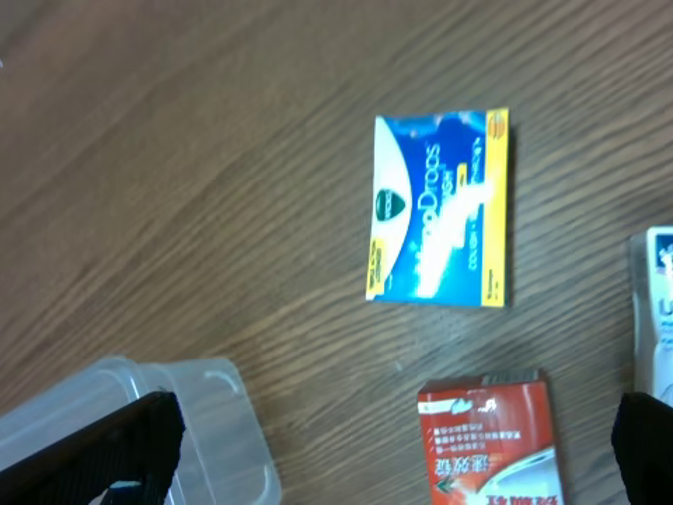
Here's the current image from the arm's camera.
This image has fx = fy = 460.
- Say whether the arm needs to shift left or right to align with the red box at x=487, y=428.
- Right.
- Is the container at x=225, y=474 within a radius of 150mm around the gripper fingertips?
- No.
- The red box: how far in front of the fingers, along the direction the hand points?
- Approx. 109mm.
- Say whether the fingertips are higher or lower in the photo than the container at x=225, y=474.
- Higher.
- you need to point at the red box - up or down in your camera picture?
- Down.
